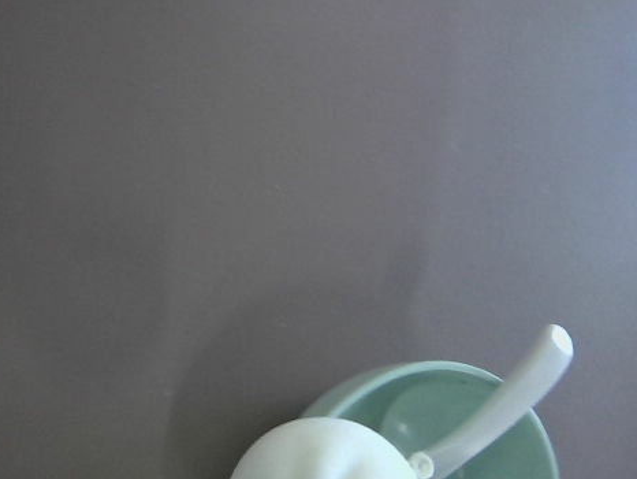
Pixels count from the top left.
In this photo, of point (185, 33) and point (539, 307), the one closer to the camera is point (185, 33).
In this photo, of point (51, 366) and point (409, 103), the one closer to the camera is point (51, 366).
The range from the camera to point (196, 126) is 26.5 centimeters.
The 3D distance between point (196, 126) and point (409, 103) comes to 10.8 centimeters.
The image puts point (265, 112) at a depth of 27.9 centimeters.
From the lens, point (253, 422) is about 27.4 centimeters away.
